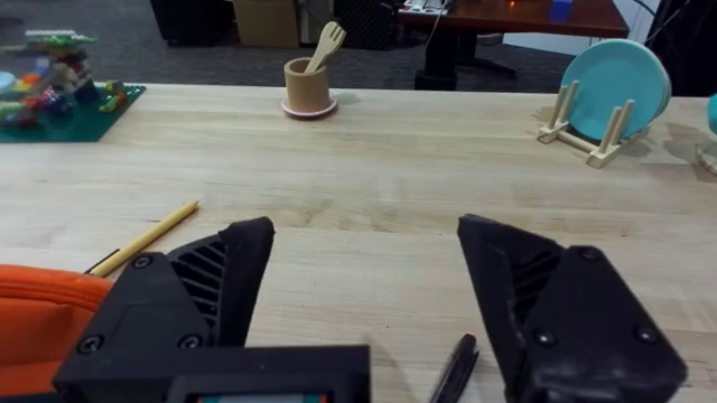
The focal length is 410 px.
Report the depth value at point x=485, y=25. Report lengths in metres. Approx. 1.261 m.
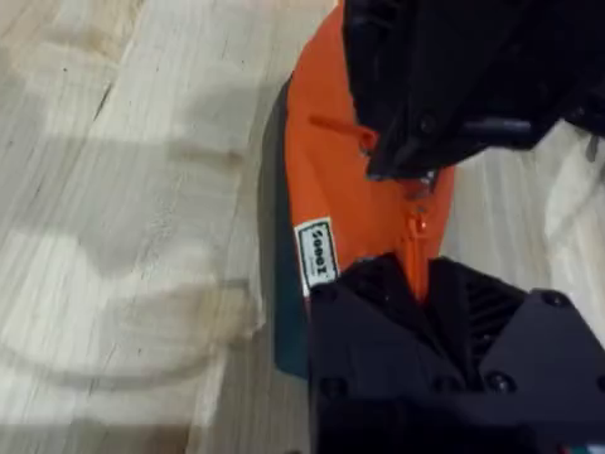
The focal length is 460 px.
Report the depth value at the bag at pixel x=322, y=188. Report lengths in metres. Approx. 0.212 m.
